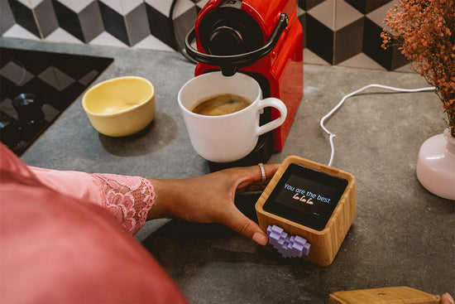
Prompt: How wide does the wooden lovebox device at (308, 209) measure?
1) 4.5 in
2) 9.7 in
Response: 1

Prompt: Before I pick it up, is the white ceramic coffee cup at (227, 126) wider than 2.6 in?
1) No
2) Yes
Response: 2

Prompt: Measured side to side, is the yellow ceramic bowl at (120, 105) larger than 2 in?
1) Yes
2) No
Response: 1

